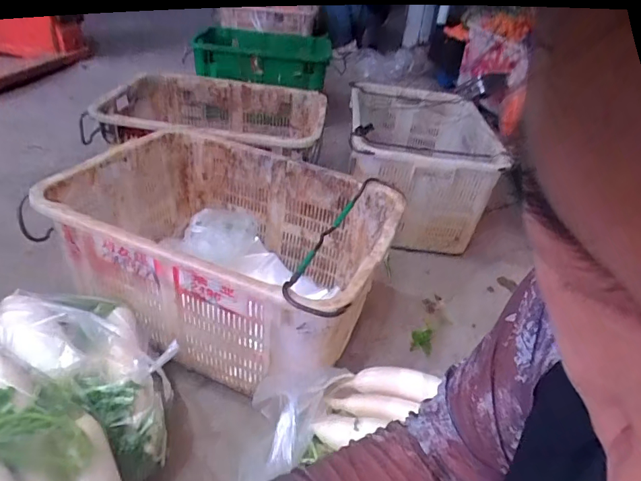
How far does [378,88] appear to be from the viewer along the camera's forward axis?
1.537 m

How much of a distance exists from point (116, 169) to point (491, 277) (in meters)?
1.050

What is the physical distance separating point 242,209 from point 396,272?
496mm

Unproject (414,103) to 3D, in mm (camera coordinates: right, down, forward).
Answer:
(326, -475, 1502)

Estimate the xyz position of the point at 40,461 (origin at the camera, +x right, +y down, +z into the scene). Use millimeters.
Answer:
(-329, 259, 508)

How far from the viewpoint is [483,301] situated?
122.8 centimetres

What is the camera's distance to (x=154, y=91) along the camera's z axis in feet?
4.187

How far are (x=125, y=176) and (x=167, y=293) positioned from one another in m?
0.352

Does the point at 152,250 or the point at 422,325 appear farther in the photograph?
the point at 422,325

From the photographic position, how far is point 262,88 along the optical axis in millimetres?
1423

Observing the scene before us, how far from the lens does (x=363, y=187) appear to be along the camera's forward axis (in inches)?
39.00

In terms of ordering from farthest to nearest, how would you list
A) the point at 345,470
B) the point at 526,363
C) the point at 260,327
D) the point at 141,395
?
the point at 260,327 > the point at 141,395 > the point at 345,470 > the point at 526,363

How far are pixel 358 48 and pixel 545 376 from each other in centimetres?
252.4

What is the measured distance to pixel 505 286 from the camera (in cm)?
128.5

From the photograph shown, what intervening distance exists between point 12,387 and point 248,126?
1.345 m

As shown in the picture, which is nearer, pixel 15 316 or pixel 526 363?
pixel 526 363

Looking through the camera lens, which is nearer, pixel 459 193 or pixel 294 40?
pixel 459 193

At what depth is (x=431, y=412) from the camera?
369 millimetres

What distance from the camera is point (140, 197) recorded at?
105.5cm

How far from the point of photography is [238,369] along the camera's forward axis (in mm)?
867

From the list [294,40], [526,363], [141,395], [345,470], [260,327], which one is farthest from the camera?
[294,40]

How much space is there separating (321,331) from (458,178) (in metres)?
0.688

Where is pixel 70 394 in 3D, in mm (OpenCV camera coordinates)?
(-360, 221, 624)
